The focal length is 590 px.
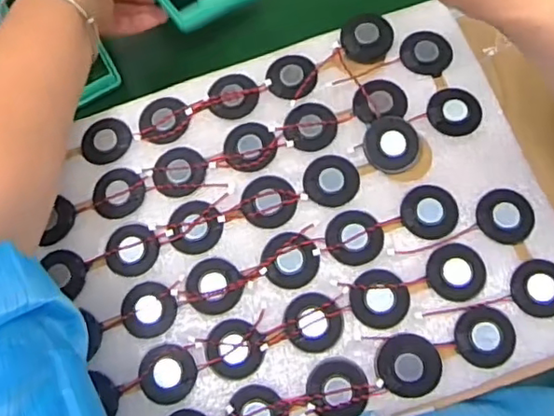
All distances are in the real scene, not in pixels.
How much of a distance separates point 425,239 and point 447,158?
0.181 feet

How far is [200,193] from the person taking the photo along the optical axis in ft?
1.24

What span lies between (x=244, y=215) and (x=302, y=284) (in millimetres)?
56

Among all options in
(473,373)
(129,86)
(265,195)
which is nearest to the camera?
(473,373)

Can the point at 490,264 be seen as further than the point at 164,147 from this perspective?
No

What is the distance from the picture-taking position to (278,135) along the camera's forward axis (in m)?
0.39

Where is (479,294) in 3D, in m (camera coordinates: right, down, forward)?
(0.119, 0.051, 0.348)

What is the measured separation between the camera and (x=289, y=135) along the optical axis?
1.260ft

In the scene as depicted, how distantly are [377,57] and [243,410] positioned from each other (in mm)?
241

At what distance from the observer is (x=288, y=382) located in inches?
13.38

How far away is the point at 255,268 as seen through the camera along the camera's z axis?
35.9cm

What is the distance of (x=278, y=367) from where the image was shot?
1.124ft

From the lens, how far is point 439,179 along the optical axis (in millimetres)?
368

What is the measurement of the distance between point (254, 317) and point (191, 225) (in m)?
0.07

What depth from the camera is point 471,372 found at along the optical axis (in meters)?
0.34

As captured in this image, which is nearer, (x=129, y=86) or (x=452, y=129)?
(x=452, y=129)

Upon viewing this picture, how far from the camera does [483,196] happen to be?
1.195ft

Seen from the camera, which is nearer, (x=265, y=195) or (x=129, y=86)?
(x=265, y=195)

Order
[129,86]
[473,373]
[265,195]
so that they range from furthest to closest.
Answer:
1. [129,86]
2. [265,195]
3. [473,373]

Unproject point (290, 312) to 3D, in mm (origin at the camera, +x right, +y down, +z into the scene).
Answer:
(8, 62, 351)

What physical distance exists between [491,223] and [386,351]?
0.330ft

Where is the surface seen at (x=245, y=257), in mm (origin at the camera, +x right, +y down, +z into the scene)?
(-19, 30, 361)

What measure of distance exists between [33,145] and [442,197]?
0.804 feet
